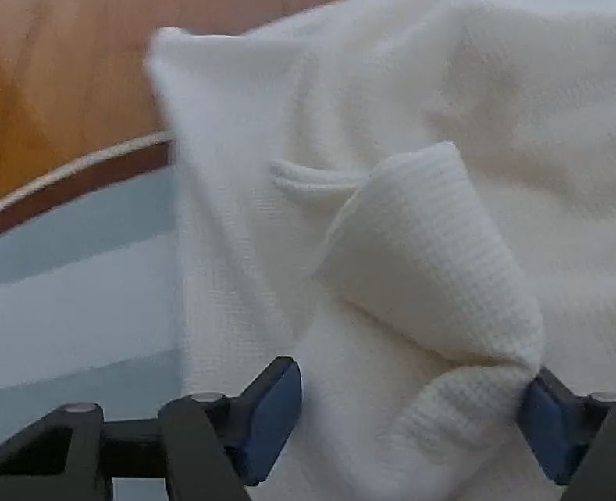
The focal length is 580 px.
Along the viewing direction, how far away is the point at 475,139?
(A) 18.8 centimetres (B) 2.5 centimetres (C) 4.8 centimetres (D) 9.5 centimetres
(A) 18.8 centimetres
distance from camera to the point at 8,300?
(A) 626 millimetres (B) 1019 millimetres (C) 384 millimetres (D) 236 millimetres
(D) 236 millimetres
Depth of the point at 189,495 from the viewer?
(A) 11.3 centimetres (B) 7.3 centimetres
(B) 7.3 centimetres
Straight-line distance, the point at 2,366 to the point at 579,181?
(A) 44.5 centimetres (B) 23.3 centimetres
(B) 23.3 centimetres
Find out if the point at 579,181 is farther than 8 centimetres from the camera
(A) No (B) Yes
(B) Yes
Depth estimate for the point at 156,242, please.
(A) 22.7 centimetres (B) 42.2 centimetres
(A) 22.7 centimetres
